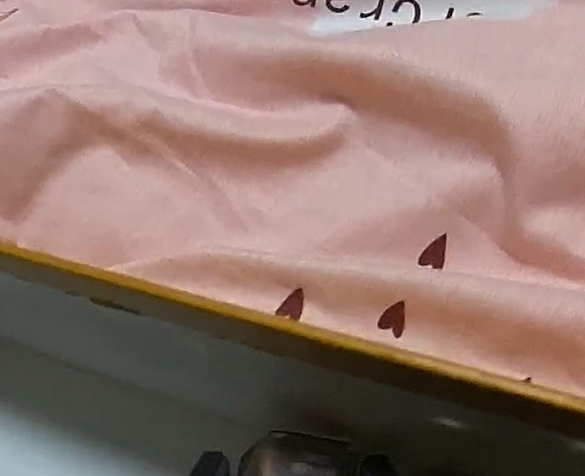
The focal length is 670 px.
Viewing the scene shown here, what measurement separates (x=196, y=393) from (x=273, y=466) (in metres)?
0.059

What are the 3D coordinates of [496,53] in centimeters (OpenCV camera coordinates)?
(7.6, -7.0, 24.0)

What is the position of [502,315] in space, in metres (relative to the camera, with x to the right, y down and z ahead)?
(0.071, 0.025, 0.221)

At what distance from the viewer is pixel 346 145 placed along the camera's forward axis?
10.60 inches

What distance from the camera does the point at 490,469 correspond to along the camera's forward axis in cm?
13.8

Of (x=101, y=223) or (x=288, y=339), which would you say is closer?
(x=288, y=339)

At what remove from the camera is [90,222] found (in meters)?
0.280

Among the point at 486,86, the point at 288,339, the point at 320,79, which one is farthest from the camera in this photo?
the point at 320,79

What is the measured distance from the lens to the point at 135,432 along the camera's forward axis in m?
0.221

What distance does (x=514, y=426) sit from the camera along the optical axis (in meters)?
0.111

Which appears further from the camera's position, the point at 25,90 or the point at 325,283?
the point at 25,90

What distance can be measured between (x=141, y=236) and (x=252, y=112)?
0.228 ft

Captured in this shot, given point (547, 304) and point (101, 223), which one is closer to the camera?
point (547, 304)

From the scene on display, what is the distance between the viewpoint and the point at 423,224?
24.4cm

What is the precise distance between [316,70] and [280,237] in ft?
0.231

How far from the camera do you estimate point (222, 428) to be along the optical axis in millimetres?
214

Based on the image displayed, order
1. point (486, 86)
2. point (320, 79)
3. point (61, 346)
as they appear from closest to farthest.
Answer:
point (61, 346) → point (486, 86) → point (320, 79)

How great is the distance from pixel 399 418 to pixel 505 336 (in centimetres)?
10.2

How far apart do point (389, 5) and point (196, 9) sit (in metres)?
0.094

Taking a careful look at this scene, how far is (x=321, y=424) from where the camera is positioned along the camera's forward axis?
0.159 meters

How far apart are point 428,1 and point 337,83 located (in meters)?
0.087

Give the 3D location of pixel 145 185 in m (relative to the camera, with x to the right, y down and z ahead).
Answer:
(-0.062, -0.023, 0.282)

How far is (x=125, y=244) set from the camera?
274mm
